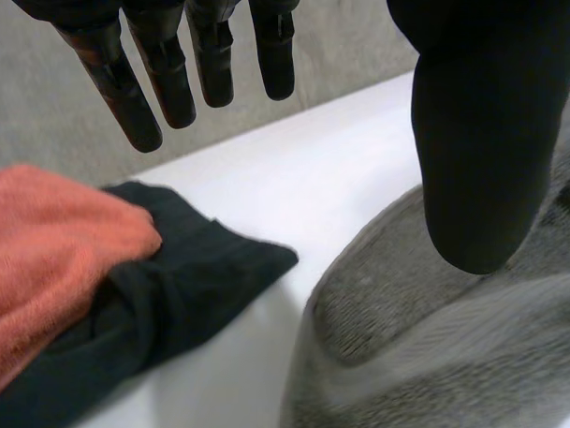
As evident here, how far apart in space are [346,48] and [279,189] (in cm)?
36.1

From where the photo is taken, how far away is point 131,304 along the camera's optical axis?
0.221 metres

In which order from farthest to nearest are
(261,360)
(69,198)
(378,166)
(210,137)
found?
(210,137), (378,166), (69,198), (261,360)

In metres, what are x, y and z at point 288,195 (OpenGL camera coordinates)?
(0.004, 0.020, -0.398)

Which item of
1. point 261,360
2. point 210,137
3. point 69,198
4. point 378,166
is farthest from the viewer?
point 210,137

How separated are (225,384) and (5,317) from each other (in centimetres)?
12.2

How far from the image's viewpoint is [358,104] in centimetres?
59.5

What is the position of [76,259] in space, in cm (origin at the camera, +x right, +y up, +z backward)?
(-13.3, -2.9, -23.1)

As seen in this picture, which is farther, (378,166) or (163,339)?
(378,166)

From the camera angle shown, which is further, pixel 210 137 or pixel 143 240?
pixel 210 137

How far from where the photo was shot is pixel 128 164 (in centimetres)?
61.0

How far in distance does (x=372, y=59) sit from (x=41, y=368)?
67.2 centimetres

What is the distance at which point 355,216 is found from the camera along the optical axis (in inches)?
13.20

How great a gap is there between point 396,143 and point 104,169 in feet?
1.517

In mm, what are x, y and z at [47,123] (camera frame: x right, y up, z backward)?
(-358, 137, -544)

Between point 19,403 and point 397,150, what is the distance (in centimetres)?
40.7

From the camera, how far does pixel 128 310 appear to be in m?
0.221

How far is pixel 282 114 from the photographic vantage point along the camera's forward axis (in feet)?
2.160

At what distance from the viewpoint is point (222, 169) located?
19.90 inches

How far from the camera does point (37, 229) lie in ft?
0.796

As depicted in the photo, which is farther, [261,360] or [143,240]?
[143,240]

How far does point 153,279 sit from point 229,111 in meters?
0.447

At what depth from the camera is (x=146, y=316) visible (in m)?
0.211
